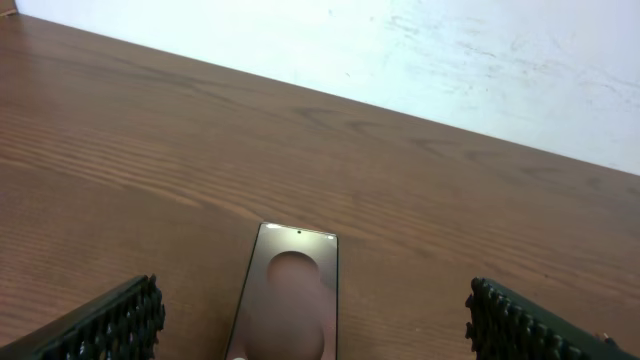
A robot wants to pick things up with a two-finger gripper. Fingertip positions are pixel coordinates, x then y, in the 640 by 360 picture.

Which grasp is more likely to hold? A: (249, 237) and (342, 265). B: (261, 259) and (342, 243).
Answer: A

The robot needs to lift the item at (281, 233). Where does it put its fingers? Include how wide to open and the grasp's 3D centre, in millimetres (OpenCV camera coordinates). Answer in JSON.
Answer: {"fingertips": [[246, 252], [343, 281]], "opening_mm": 90, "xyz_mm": [-24, 76, 287]}

